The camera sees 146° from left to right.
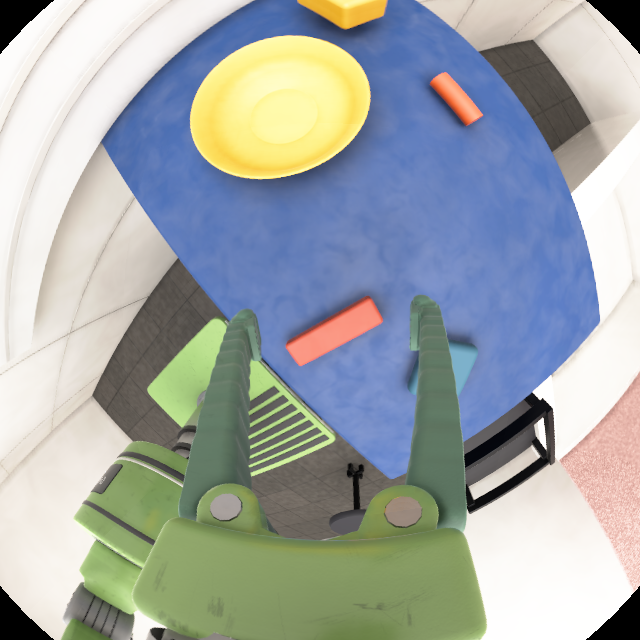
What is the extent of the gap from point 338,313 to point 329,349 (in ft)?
0.148

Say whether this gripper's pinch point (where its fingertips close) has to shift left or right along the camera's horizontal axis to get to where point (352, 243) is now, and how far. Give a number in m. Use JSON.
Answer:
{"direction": "right", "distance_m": 0.024}

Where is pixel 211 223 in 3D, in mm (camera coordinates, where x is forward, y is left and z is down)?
(276, 135, -120)

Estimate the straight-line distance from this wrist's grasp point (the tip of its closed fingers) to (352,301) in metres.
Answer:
0.074

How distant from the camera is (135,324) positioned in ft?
4.263

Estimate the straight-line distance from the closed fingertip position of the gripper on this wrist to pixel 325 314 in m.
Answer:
0.073

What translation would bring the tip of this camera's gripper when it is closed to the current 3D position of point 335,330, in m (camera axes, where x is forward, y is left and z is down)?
(0.059, -0.005, 0.011)

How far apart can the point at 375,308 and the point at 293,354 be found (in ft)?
0.374

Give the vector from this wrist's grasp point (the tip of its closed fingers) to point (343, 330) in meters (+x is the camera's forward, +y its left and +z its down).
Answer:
(0.059, -0.015, 0.011)

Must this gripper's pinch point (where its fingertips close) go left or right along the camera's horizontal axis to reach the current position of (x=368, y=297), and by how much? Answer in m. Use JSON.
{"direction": "right", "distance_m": 0.043}

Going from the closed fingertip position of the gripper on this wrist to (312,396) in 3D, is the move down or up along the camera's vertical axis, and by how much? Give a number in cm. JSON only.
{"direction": "down", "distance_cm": 10.8}

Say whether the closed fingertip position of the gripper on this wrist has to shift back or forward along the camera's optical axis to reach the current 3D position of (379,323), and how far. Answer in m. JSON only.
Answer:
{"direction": "forward", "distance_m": 0.054}

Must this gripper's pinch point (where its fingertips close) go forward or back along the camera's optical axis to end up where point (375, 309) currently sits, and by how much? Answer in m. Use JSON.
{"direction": "forward", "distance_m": 0.048}

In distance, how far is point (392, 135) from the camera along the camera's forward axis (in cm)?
22.8

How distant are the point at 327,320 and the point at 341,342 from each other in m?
0.031

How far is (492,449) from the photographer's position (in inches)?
17.65

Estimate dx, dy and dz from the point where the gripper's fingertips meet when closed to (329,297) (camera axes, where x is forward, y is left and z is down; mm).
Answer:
(65, 2, -28)

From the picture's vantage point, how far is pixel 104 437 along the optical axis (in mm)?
1492

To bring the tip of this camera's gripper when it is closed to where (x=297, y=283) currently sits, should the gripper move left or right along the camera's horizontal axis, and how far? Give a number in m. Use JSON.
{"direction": "left", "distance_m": 0.040}

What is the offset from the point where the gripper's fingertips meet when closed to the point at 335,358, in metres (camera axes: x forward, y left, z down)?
(0.092, -0.007, 0.049)
